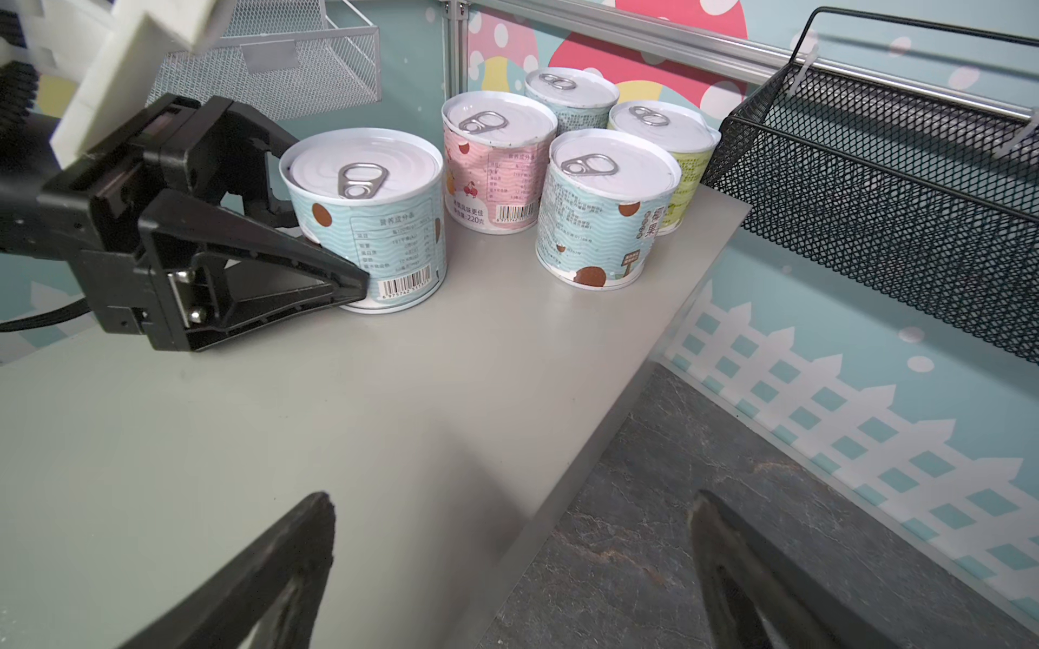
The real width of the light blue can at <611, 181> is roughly 7cm.
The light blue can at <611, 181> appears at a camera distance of 20cm.
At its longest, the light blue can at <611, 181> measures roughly 10cm.
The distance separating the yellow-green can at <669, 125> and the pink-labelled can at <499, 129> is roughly 12cm.
